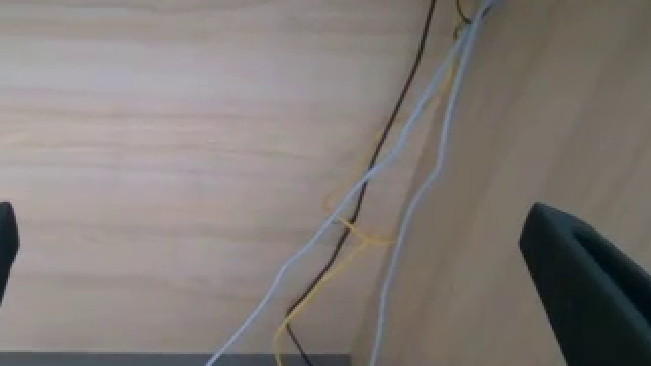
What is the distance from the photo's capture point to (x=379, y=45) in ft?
2.742

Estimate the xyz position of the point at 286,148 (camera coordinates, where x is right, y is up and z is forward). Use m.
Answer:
(-0.052, 0.042, 0.909)

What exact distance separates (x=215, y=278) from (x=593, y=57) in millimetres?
628

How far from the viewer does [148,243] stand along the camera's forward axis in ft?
3.220

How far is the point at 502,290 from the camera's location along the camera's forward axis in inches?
28.92

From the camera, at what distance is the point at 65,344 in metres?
1.105

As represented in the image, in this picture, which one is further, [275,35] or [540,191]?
[275,35]

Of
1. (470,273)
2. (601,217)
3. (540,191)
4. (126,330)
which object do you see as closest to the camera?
(601,217)

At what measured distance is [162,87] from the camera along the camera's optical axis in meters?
0.825

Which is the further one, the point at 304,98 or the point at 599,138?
the point at 304,98

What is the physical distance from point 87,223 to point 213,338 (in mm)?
324

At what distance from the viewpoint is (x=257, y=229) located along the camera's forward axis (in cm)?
99.7

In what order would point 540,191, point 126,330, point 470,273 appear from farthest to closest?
point 126,330 > point 470,273 > point 540,191

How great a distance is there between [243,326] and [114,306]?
8.53 inches

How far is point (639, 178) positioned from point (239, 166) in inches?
19.63

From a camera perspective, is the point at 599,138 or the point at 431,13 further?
the point at 431,13

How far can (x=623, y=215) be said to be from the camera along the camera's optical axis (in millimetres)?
571

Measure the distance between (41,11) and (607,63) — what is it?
0.557 metres

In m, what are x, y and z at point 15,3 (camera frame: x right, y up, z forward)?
(-0.335, 0.195, 0.732)

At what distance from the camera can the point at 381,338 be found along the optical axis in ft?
3.485

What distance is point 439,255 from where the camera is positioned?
0.880m

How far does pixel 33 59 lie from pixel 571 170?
57.7 cm

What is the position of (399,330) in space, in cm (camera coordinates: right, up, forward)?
(10.4, -21.4, 99.7)
